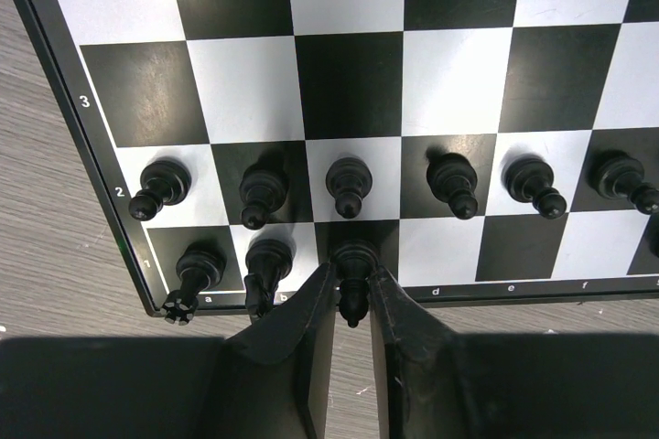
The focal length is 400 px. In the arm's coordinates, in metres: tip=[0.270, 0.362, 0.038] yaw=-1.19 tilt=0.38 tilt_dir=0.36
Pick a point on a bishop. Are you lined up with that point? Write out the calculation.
Bishop: at (353, 265)
Spot straight below the gripper: (350, 272)
Gap right in the picture ≈ 0.001 m
Gap up in the picture ≈ 0.005 m
Picture right, in the arm's axes = (cos(yaw), sin(yaw)) = (cos(-1.19), sin(-1.19)) = (0.372, -0.928)
Picture up, in the arm's axes = (-sin(yaw), cos(yaw)) = (0.928, 0.372)
Move = gap right · picture right + gap up · picture up = 0.001 · (0.372, -0.928) + 0.005 · (0.928, 0.372) = (0.005, 0.001) m
Target = tip + move = (0.270, 0.362) + (0.005, 0.001) = (0.275, 0.363) m
Length of the move = √(0.005² + 0.001²) = 0.005 m
Lined up (within 0.02 m)? 0.005 < 0.02, so yes
